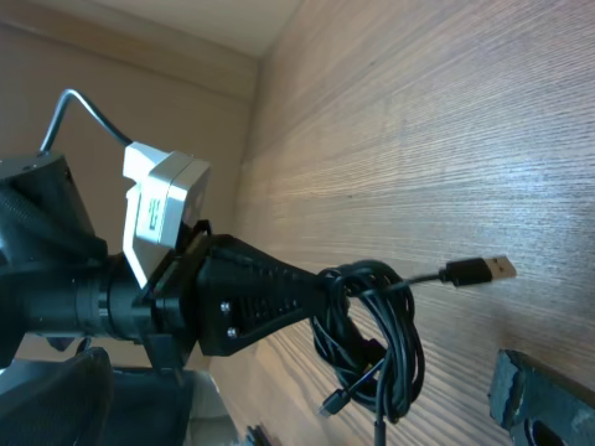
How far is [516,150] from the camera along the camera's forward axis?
26.3 cm

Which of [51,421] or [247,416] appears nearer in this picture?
[51,421]

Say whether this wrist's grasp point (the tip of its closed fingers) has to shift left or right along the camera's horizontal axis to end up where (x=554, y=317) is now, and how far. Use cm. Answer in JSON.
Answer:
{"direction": "right", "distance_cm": 14.3}

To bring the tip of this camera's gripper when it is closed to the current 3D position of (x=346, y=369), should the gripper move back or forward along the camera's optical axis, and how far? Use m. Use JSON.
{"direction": "forward", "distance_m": 0.131}

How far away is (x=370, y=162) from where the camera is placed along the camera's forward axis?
0.44 m

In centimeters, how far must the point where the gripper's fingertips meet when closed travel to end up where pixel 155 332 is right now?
15.2

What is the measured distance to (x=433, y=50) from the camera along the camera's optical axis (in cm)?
36.4

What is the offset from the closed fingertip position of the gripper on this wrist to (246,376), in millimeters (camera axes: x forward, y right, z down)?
(618, -93, 236)

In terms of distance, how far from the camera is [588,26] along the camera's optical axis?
0.753 ft

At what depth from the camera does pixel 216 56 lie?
0.97 metres

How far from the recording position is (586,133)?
220 mm

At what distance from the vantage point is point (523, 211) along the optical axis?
9.86 inches

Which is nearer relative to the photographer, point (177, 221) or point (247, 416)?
point (177, 221)

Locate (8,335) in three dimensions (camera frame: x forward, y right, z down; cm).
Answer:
(25.5, -18.1, 7.0)

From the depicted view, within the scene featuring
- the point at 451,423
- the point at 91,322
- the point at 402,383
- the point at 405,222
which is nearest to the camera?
the point at 402,383

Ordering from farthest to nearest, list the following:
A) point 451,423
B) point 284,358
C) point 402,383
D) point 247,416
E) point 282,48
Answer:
1. point 282,48
2. point 247,416
3. point 284,358
4. point 451,423
5. point 402,383

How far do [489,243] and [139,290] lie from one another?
229 millimetres

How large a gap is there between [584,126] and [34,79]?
990mm

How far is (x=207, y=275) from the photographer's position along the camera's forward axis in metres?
0.23

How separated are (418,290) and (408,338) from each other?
141 mm

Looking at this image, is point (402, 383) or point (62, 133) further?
point (62, 133)

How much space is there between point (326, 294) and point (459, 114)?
0.19m

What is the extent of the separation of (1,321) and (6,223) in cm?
6.8

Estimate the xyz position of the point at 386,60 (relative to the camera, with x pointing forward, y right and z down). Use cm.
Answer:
(43.9, 9.8, -18.0)

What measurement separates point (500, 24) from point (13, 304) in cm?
38.7

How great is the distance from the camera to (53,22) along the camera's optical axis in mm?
864

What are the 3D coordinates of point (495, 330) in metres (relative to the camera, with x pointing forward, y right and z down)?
(0.256, 0.128, 0.069)
